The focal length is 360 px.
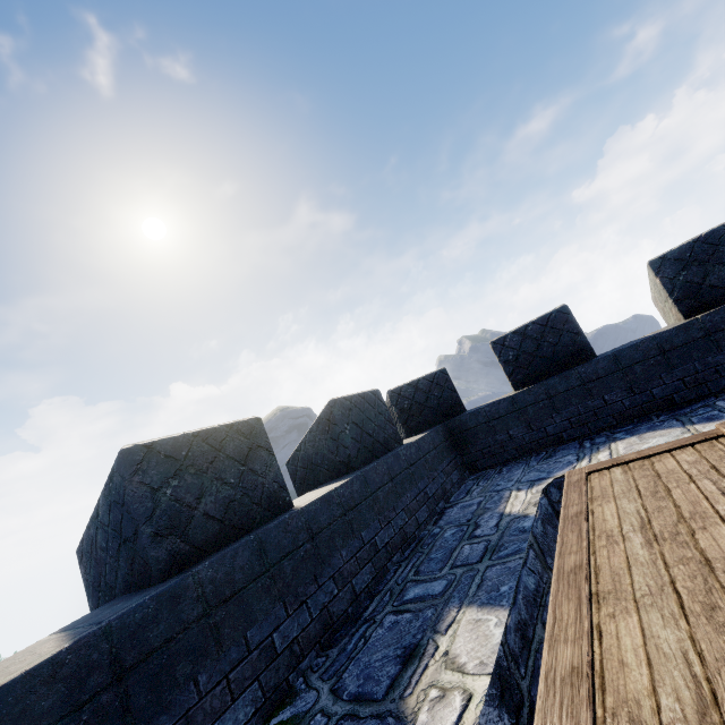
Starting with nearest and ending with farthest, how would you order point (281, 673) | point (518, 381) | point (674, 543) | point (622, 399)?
point (674, 543), point (281, 673), point (622, 399), point (518, 381)

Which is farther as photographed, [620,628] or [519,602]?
[519,602]

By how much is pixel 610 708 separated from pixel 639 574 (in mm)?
927

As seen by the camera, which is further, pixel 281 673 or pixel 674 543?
pixel 281 673

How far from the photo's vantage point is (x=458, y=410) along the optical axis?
7129mm

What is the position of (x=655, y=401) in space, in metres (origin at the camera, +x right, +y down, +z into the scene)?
(4.12, 0.55, 5.10)

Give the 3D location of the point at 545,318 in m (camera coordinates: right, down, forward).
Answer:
(3.03, -0.72, 6.00)

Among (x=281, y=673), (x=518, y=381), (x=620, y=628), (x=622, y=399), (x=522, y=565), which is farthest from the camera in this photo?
(x=518, y=381)

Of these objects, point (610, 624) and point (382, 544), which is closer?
point (610, 624)

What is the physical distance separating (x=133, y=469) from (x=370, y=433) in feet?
10.2

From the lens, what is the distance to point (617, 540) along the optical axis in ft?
8.31

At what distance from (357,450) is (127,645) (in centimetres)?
306

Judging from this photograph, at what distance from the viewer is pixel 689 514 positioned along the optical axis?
2.46 metres

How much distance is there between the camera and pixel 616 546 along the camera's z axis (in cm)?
247

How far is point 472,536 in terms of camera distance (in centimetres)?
373

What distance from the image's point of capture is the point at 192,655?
215 centimetres

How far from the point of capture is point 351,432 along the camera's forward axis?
15.9ft

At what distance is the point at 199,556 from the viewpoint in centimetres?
270

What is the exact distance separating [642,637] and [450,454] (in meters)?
4.54

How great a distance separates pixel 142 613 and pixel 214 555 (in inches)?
23.7

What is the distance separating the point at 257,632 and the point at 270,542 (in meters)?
0.58

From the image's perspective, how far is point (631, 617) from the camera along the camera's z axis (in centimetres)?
183

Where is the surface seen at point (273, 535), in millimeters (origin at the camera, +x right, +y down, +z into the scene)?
(-719, 1396, 2930)
